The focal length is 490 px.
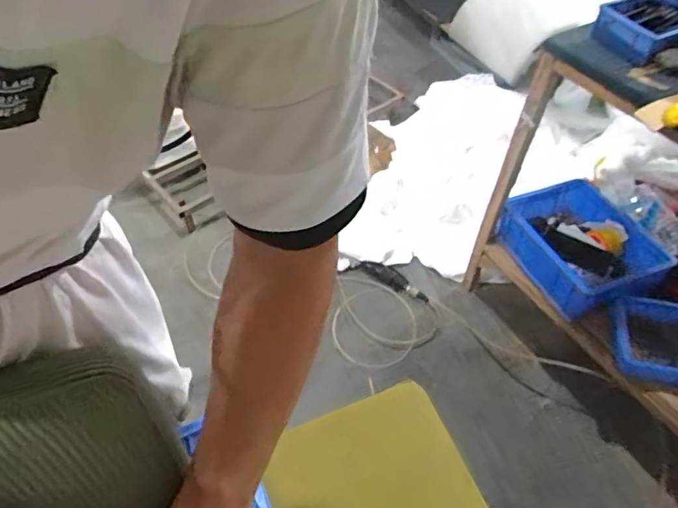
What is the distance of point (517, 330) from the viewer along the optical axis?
1.459 meters

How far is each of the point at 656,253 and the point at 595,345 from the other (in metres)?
0.294

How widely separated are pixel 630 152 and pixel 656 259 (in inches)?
25.53

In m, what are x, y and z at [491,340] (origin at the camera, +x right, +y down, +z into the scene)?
(0.458, 0.260, 1.464)

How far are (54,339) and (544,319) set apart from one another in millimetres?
1286

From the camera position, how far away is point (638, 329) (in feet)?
3.742

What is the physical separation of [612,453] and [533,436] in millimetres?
190

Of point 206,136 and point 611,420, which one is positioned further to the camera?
point 611,420

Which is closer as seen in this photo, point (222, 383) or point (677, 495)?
point (222, 383)

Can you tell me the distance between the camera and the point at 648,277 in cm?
126.9

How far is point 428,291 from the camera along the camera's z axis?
157.6 cm

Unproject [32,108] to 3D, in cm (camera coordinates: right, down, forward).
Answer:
(-11.3, -5.4, 18.0)

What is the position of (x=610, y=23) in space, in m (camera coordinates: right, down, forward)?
(0.515, -0.439, 0.924)

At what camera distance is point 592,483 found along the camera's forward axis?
44.54 inches

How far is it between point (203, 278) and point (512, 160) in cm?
102.7

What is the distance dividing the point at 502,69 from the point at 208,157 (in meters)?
2.241

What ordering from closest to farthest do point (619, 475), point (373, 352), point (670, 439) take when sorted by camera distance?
point (670, 439), point (619, 475), point (373, 352)

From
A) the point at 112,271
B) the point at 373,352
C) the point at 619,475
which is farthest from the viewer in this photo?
the point at 373,352

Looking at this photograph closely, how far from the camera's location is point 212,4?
0.185 m

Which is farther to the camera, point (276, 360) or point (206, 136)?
point (276, 360)

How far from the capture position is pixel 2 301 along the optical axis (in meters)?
0.303

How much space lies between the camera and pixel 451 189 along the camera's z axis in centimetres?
170.4

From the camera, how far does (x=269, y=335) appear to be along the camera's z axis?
32.0cm
